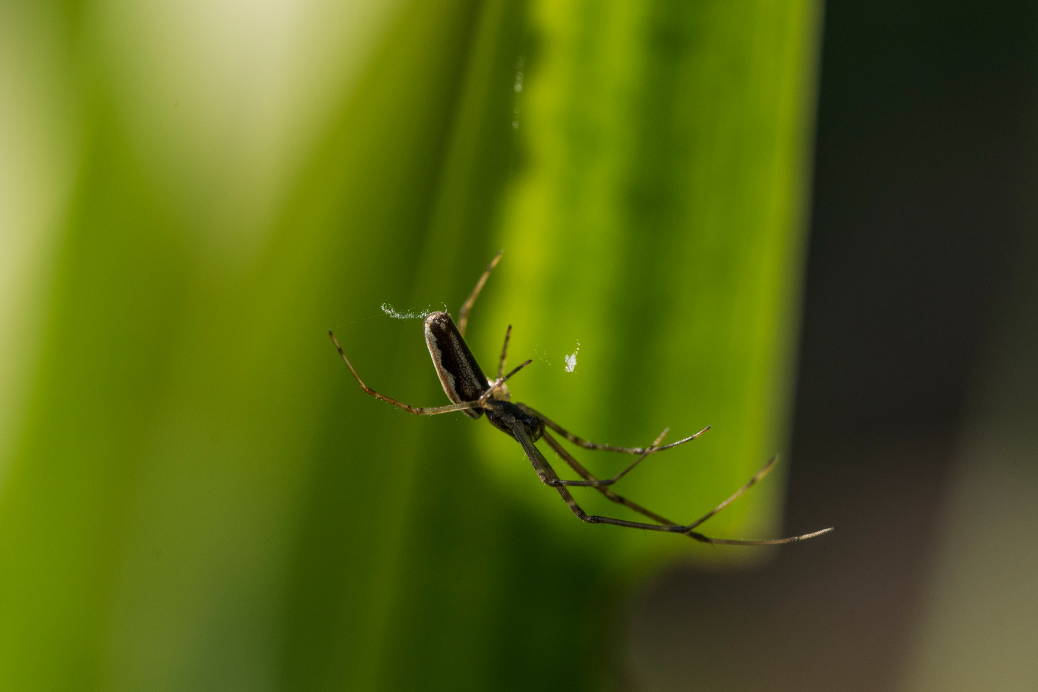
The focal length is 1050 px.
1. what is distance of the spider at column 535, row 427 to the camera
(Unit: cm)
approximately 5.3cm
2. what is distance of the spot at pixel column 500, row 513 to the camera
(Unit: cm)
approximately 4.8cm
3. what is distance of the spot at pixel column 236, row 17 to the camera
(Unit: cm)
approximately 4.5cm
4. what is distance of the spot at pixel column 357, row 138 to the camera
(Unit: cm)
approximately 4.5cm
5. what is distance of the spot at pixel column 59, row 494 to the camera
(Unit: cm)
approximately 4.4cm
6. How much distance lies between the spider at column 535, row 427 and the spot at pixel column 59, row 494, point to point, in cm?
approximately 2.2cm
